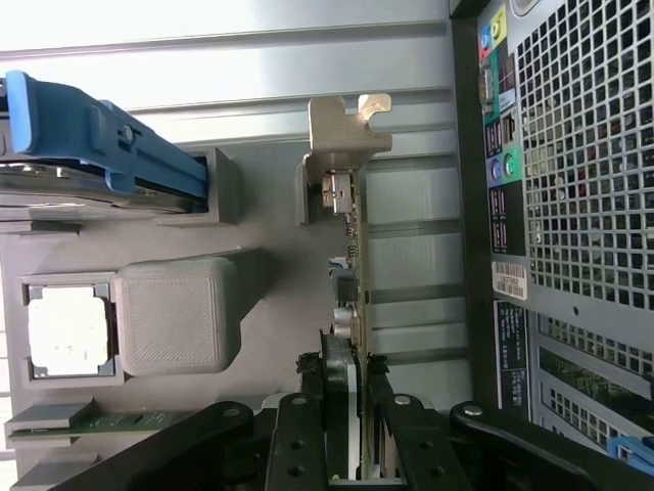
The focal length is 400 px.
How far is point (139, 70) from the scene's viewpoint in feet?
0.79

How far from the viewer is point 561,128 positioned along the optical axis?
6.23 inches

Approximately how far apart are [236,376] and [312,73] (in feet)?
0.62

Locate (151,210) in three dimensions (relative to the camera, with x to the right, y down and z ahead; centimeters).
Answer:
(-7.5, -1.7, 17.4)

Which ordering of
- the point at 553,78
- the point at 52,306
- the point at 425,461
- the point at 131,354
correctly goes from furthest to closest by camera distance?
1. the point at 52,306
2. the point at 553,78
3. the point at 131,354
4. the point at 425,461

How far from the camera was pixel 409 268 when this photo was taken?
0.813 feet

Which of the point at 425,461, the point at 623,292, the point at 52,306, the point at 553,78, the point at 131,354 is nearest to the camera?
the point at 425,461

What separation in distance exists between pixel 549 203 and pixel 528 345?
0.333 feet

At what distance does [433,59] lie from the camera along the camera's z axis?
0.790ft

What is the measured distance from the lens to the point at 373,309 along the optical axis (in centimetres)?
24.9

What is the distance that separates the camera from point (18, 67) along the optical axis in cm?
24.1

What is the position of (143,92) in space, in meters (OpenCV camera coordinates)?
(-0.110, -0.096, 0.241)

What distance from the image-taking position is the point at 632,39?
4.77 inches

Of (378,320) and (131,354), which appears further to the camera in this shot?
(378,320)

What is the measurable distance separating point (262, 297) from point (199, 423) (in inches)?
5.79

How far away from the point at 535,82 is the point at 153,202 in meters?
0.17

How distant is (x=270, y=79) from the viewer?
0.24m

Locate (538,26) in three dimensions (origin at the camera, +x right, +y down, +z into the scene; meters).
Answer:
(0.090, -0.095, 0.169)

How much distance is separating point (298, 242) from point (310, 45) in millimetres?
119

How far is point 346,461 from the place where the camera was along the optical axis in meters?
0.13

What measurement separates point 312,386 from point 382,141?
0.08 meters

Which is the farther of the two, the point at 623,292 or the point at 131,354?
the point at 623,292
